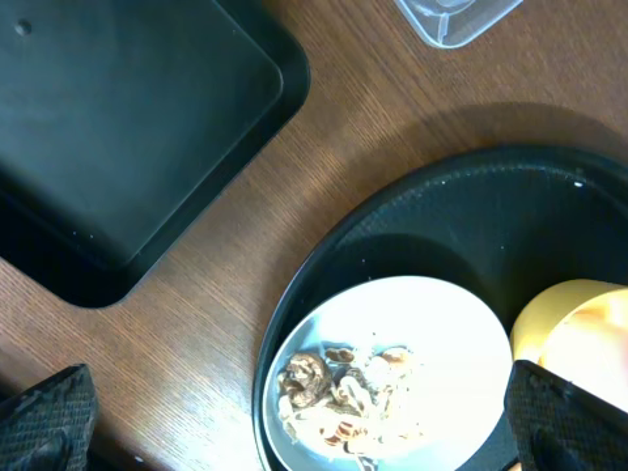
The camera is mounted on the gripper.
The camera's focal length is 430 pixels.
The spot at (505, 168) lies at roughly 294mm from the camera.
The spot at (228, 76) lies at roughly 248mm from the camera.
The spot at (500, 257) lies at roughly 313mm from the camera.
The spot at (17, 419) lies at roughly 69mm from the camera.
